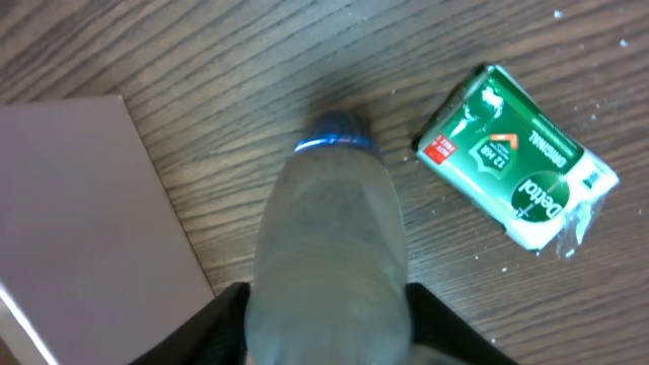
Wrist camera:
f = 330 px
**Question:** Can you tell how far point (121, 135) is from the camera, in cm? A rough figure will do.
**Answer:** Maybe 18 cm.

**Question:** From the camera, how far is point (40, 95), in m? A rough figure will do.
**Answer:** It's roughly 0.19 m from the lens.

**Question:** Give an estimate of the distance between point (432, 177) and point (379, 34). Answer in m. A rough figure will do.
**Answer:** That's roughly 0.08 m.

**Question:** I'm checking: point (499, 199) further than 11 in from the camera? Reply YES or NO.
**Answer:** NO.

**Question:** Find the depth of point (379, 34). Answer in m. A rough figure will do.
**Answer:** It's roughly 0.17 m from the lens.

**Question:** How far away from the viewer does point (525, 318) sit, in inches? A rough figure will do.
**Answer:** It's about 9 in away.

